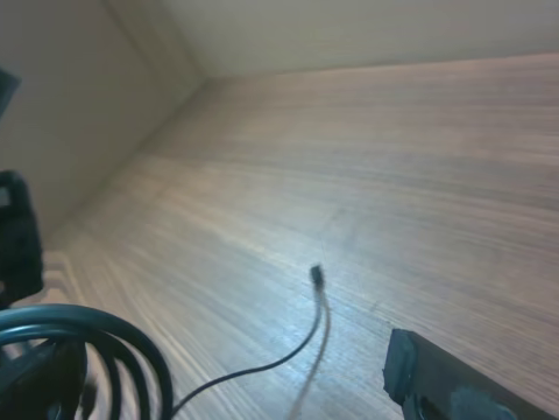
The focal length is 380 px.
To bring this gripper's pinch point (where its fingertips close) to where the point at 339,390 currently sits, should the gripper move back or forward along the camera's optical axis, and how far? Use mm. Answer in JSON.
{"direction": "forward", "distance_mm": 218}

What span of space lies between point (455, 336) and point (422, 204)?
14.2 cm

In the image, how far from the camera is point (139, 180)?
75.0 centimetres

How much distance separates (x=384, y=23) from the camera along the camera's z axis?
571mm

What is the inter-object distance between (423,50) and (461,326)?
417 millimetres

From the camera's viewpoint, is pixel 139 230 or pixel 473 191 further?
pixel 139 230

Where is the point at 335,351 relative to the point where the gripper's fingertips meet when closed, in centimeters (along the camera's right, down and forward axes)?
(5.8, 8.9, 24.1)

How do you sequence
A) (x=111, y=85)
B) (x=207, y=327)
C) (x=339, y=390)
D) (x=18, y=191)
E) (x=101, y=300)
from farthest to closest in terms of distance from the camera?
1. (x=111, y=85)
2. (x=101, y=300)
3. (x=207, y=327)
4. (x=339, y=390)
5. (x=18, y=191)

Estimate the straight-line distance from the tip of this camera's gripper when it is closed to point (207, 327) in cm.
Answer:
34.2

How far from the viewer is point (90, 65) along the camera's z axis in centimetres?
76.4

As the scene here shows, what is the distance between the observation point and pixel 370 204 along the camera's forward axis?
16.99 inches

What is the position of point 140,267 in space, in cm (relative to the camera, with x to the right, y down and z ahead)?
(-20.9, 8.6, 54.7)

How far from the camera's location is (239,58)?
2.683ft

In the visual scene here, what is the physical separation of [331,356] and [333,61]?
0.521 meters

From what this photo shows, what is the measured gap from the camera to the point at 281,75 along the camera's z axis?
769 mm

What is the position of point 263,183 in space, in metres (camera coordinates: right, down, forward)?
(-0.024, -0.038, 0.547)

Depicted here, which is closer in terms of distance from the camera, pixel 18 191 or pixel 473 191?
pixel 18 191

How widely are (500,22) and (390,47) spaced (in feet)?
0.489

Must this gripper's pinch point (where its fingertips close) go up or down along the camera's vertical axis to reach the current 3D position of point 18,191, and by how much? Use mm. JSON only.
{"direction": "up", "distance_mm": 44}

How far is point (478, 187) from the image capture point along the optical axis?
0.386m

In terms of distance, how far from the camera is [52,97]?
2.387ft

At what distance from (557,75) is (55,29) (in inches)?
32.42

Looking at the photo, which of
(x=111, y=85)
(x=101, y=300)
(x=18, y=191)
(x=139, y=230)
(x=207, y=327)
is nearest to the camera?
(x=18, y=191)

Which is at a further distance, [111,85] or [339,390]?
[111,85]

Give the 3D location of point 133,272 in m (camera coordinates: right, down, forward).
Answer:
(-0.220, 0.094, 0.548)

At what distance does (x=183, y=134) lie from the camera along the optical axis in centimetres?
80.2

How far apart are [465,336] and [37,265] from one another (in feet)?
0.989
